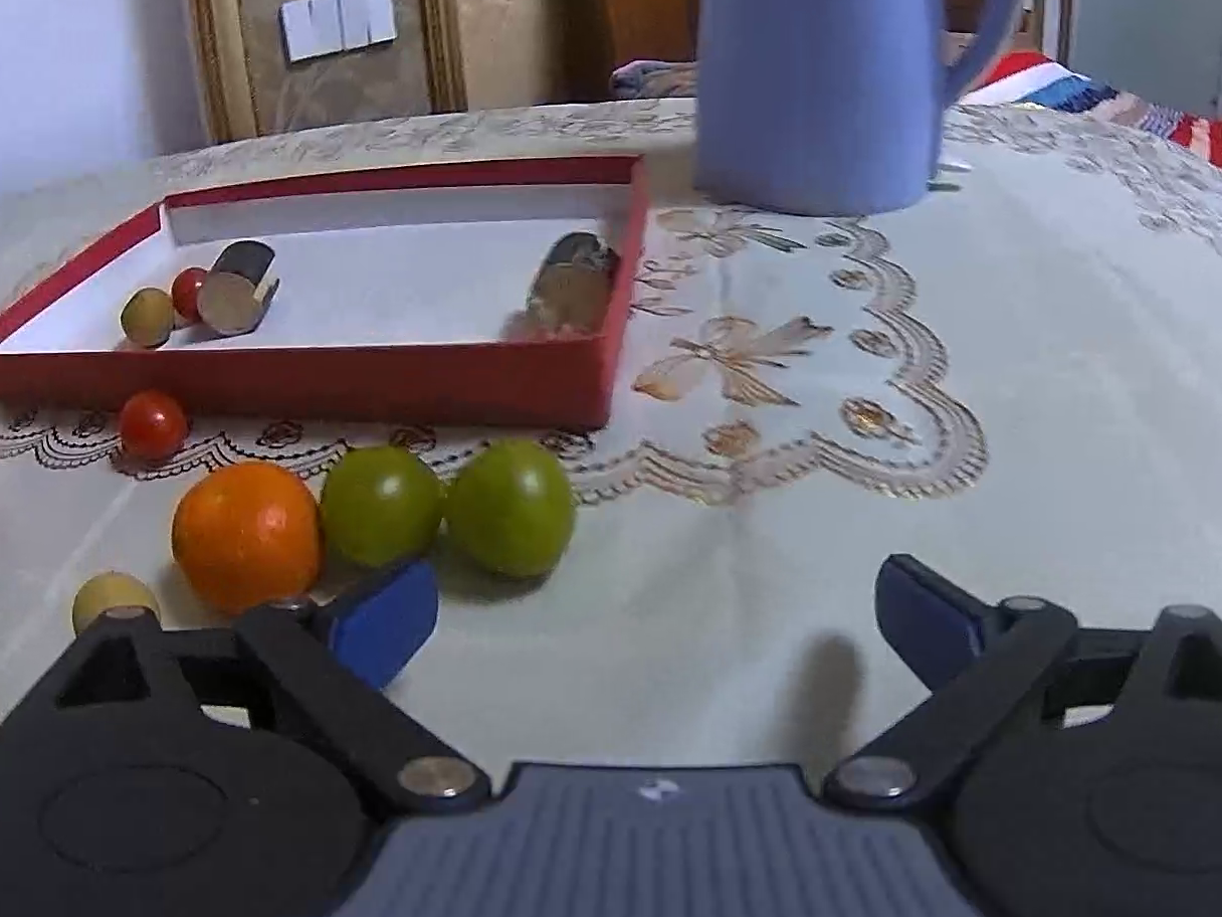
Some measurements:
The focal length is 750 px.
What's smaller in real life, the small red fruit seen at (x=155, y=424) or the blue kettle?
small red fruit
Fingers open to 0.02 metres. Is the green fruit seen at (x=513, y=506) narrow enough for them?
no
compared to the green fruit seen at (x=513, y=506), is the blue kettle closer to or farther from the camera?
farther
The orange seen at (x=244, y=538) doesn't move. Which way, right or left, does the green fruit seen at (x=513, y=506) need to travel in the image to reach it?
left
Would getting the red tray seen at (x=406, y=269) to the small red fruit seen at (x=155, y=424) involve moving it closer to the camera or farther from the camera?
closer
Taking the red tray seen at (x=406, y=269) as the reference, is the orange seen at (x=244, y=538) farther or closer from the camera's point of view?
closer
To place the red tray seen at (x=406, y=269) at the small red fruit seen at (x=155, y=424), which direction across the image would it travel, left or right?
left
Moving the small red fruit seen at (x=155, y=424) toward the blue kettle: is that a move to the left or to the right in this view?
right
